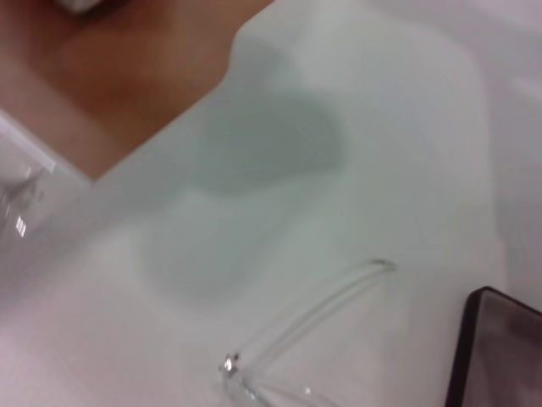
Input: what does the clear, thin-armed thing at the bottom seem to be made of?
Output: clear plastic, by the look of it
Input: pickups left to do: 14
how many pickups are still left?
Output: there are 14 pickups left to do.
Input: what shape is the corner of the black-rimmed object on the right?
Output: slightly rounded
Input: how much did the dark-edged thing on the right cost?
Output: i can't tell its price from the photo.
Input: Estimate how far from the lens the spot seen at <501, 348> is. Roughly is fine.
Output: The spot seen at <501, 348> is at a depth of 34 centimeters.
